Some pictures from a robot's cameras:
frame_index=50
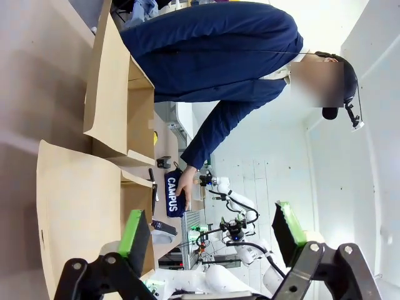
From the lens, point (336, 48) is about 9 ft away.
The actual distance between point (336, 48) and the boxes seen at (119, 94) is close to 11 ft.
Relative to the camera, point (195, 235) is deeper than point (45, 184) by 6 ft.
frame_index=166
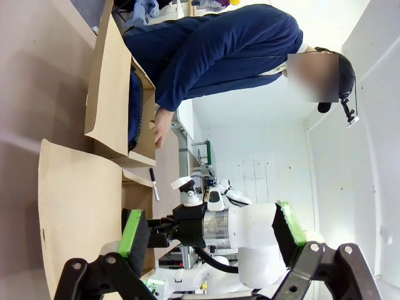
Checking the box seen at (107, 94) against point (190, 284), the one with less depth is the box seen at (107, 94).
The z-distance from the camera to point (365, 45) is 7 ft.
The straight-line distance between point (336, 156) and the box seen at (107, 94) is 12 ft.
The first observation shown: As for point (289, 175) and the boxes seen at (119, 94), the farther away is point (289, 175).
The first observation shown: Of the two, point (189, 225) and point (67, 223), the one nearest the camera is point (67, 223).
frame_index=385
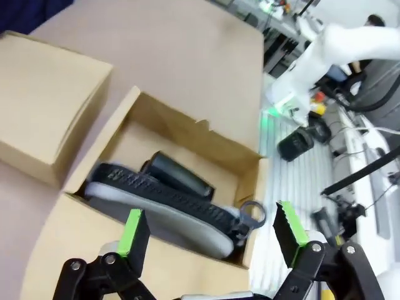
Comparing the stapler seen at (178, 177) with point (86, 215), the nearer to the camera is point (86, 215).
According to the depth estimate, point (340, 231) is 2 ft from the camera.
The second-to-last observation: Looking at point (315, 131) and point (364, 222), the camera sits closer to point (364, 222).
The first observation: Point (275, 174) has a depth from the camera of 13 ft.
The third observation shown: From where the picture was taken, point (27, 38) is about 1 ft away.
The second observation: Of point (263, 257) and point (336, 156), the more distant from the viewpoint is point (336, 156).
